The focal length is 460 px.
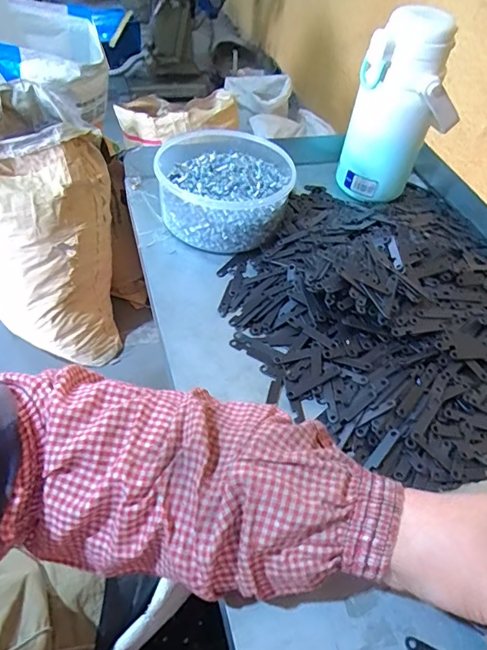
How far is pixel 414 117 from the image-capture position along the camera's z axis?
1.654 ft

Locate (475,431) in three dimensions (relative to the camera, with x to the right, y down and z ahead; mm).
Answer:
(186, 85, 365)

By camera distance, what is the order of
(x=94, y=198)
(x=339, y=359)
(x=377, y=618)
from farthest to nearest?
1. (x=94, y=198)
2. (x=339, y=359)
3. (x=377, y=618)

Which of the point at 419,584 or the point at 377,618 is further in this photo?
the point at 377,618

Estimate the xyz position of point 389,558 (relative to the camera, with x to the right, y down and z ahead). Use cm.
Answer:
(7.5, 12.1, 23.6)

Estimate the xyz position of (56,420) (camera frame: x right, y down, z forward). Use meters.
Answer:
(-0.107, 0.055, 0.262)

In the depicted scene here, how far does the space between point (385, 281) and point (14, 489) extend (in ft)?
1.093

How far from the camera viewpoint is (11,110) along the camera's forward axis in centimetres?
132.7

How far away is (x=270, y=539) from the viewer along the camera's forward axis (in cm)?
23.3

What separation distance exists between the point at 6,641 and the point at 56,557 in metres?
0.201

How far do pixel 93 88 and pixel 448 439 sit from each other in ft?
4.778

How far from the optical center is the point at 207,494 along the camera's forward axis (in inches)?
9.61

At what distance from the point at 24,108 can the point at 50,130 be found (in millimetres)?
404

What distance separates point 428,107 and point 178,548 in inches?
19.43

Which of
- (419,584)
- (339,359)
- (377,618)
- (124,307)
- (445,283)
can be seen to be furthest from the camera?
(124,307)

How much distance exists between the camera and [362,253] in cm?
44.8

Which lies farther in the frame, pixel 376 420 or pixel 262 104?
pixel 262 104

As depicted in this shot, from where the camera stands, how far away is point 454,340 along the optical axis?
401mm

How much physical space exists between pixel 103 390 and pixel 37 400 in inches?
1.51

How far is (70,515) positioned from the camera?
253mm

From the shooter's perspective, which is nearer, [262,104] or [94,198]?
[94,198]

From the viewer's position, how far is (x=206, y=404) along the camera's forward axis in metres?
0.286

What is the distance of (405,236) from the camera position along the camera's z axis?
0.482m
